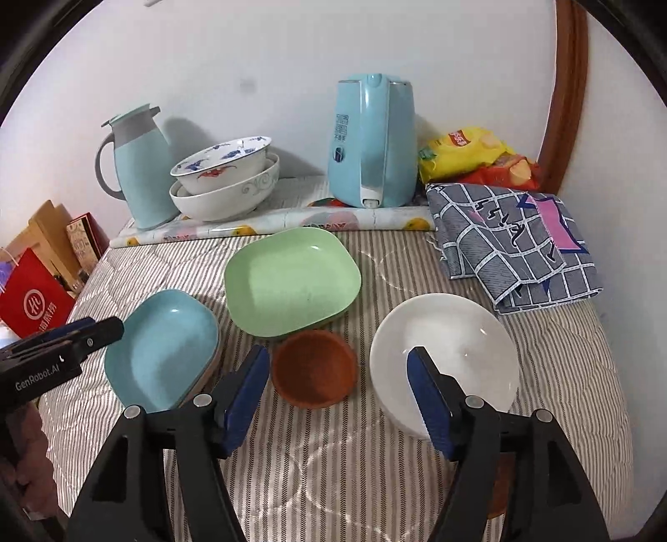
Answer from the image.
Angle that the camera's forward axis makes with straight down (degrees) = 43
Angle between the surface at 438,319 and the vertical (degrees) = 40
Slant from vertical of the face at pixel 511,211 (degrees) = 47
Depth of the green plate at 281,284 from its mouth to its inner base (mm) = 26
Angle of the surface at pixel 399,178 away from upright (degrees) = 10
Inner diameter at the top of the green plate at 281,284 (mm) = 143
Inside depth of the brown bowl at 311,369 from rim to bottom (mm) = 19
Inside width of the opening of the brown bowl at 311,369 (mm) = 62
